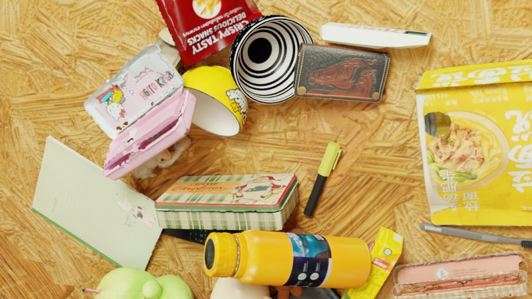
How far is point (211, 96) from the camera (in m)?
0.871
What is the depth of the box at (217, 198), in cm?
94.3
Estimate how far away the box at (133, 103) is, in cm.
89.4
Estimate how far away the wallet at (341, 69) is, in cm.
83.8
